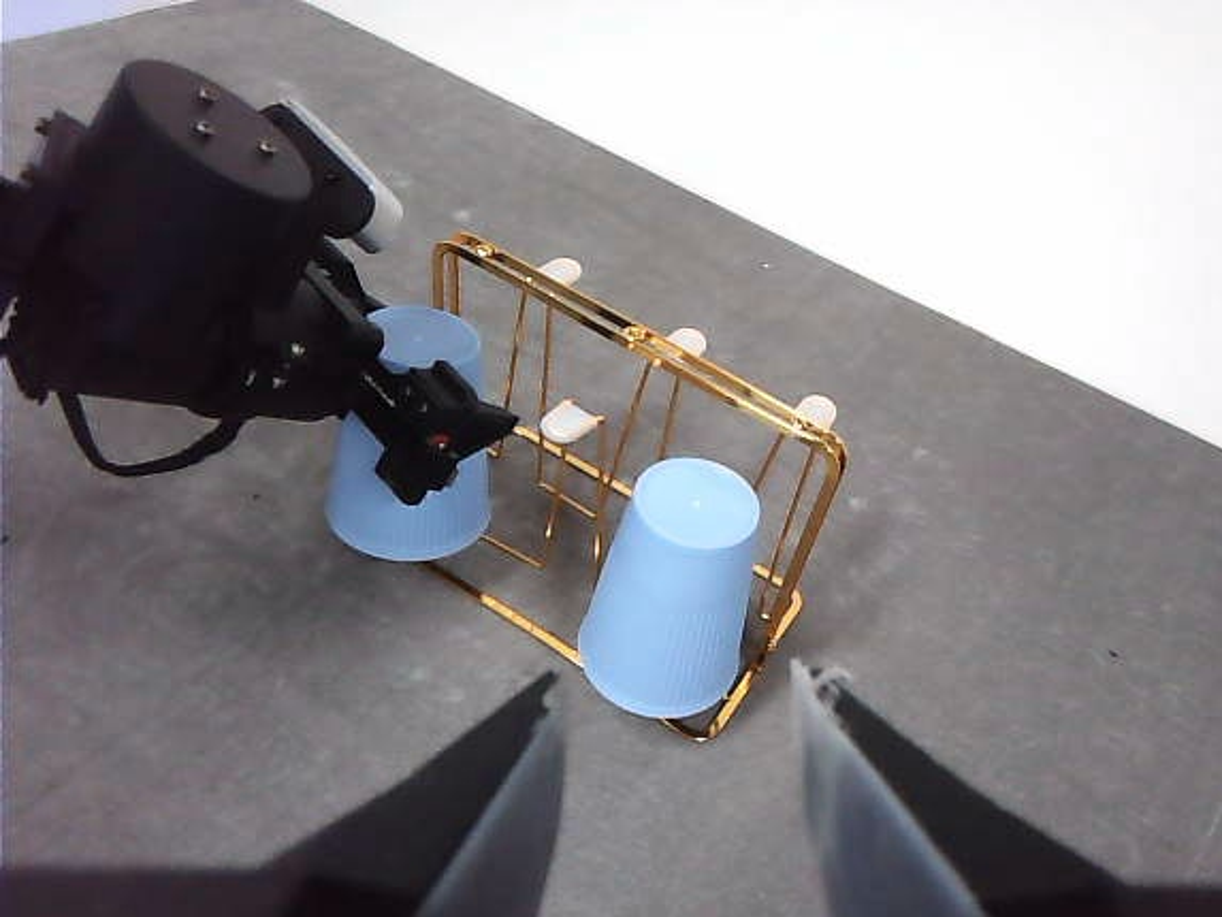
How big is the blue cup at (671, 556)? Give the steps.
Real span: about 12.6 cm
Endpoints: (649, 716), (686, 458)
Span in the image = sqrt((686 - 649)^2 + (716 - 458)^2) = 261 px
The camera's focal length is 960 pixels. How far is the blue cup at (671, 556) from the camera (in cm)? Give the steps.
Depth = focal length * real span / span in the image = 960 * 12.6 / 261 = 46.3 cm
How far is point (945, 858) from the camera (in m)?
0.08
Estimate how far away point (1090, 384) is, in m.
0.80
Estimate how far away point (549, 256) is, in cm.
76.4
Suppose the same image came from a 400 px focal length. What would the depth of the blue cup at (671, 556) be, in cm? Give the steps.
Depth = focal length * real span / span in the image = 400 * 12.6 / 261 = 19.3 cm
